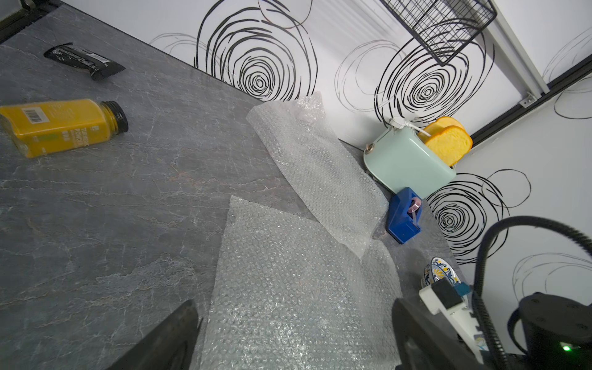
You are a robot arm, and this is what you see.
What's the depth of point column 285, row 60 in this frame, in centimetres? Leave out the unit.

52.2

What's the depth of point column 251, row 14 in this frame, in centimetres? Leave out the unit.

44.7

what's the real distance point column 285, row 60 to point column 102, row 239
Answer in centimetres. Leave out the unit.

49.7

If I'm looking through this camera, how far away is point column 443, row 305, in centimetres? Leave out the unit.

29.2

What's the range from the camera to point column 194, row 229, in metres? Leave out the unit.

0.281

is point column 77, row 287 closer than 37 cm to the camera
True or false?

true

